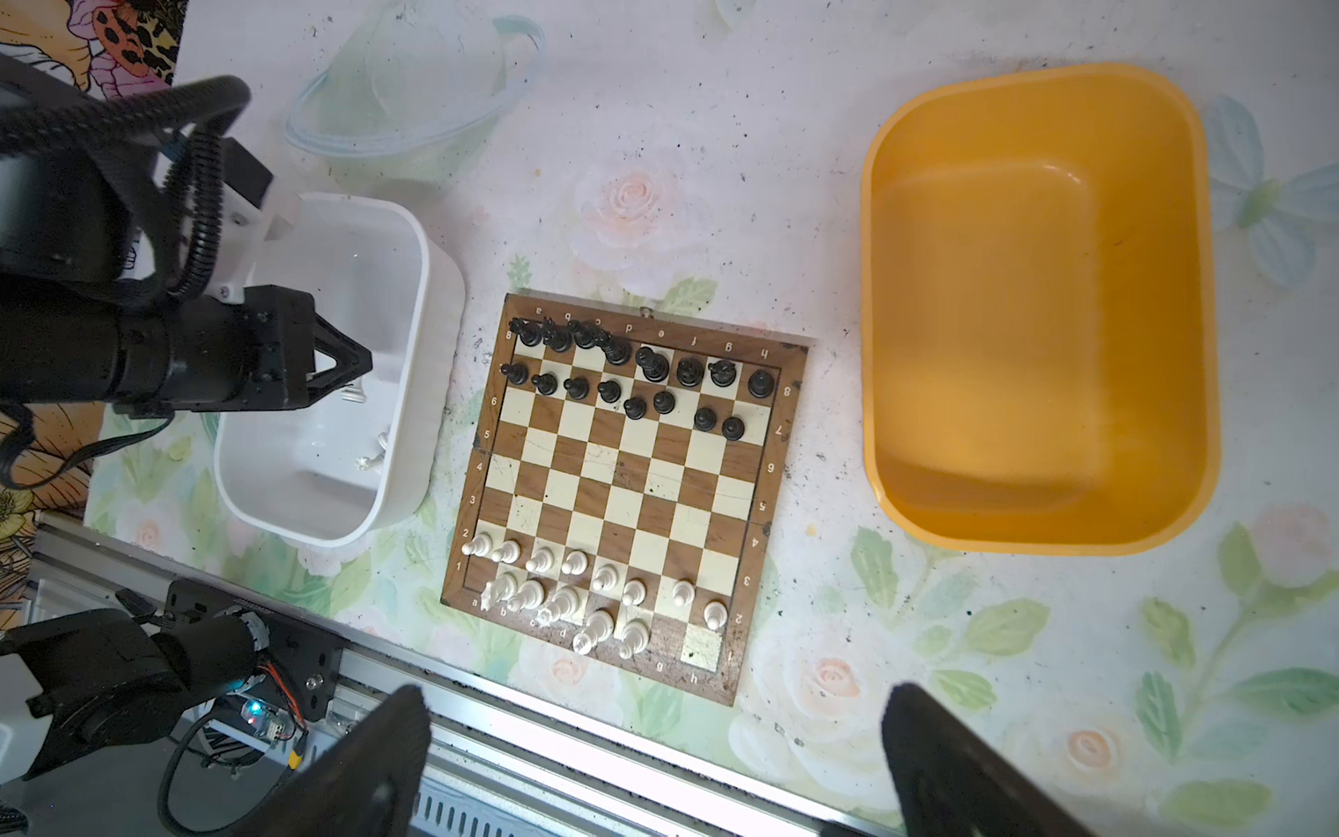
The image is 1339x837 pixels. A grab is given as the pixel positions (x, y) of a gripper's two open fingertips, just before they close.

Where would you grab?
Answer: [[630, 613], [642, 663]]

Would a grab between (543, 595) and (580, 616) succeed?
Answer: Yes

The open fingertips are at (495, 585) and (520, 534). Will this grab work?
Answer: No

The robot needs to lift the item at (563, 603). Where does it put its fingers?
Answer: [[550, 629], [577, 577]]

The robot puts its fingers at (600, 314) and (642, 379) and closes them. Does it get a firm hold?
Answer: No

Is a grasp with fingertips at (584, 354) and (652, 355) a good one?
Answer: No

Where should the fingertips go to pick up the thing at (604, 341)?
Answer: [[614, 381], [619, 320]]

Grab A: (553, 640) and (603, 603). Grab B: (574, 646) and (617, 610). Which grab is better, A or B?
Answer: B

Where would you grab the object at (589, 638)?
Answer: [[562, 620], [630, 642]]

